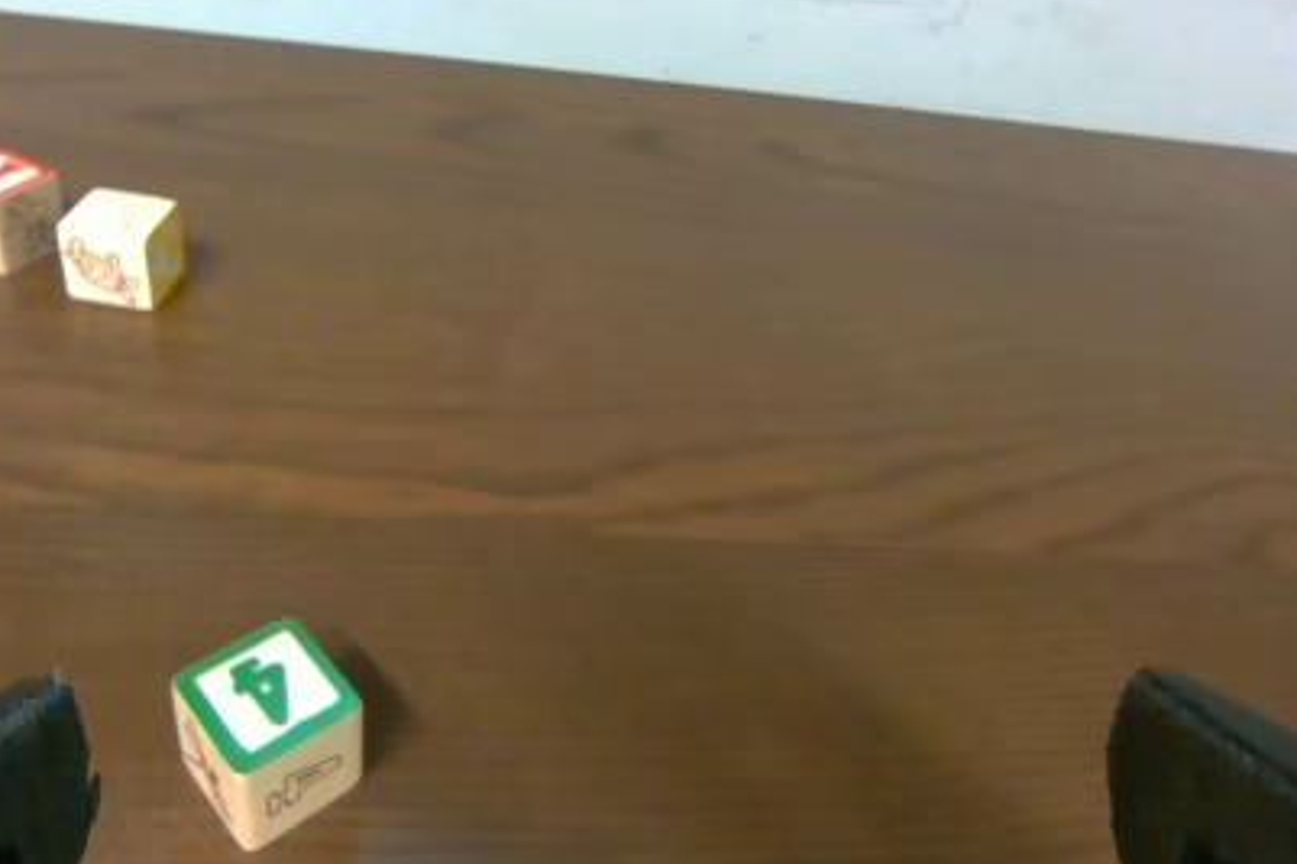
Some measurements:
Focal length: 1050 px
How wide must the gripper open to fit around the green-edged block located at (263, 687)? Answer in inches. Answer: roughly 1.1 in
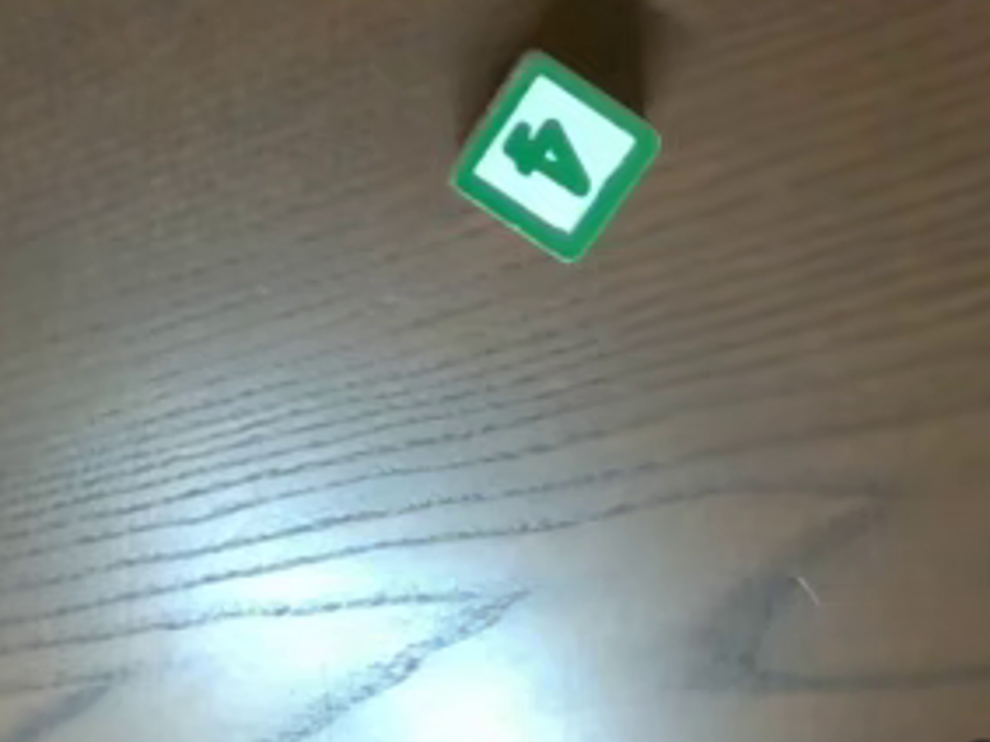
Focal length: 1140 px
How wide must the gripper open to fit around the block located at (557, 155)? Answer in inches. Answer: roughly 1.2 in
